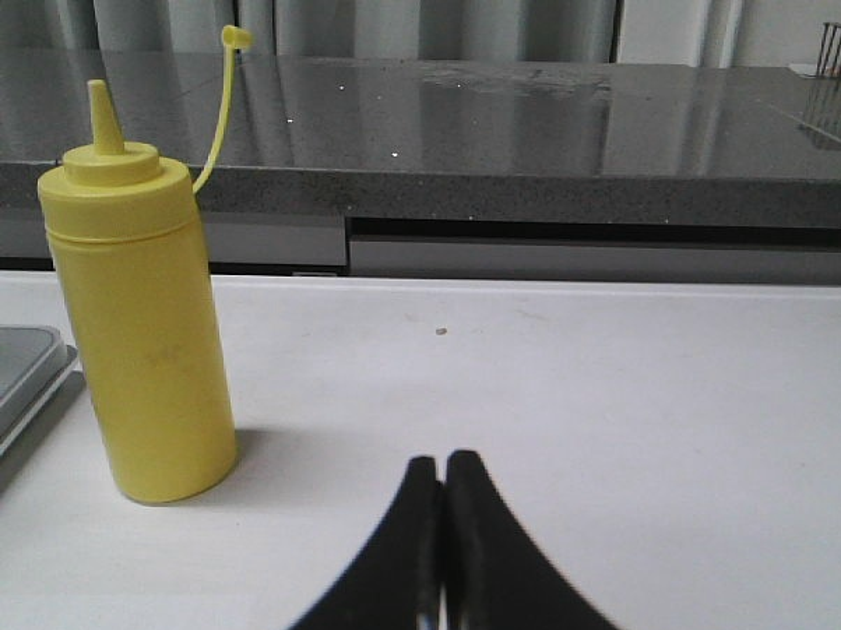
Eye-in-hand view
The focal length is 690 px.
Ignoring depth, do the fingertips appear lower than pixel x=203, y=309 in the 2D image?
yes

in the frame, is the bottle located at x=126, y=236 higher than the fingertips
yes

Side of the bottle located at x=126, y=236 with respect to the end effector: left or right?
left

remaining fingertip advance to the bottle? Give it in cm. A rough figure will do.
18cm

